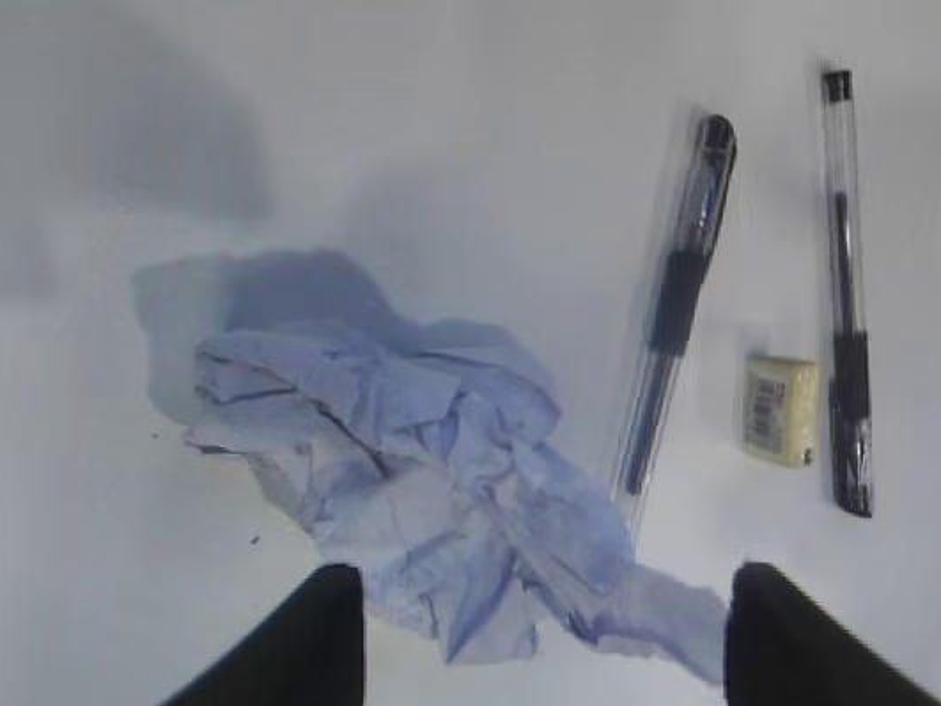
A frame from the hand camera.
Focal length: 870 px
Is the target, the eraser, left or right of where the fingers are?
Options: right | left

right

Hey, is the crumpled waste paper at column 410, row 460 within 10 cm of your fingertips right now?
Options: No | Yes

Yes

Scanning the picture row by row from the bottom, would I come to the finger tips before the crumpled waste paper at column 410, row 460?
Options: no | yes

yes

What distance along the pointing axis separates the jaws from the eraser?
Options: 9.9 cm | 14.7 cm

14.7 cm

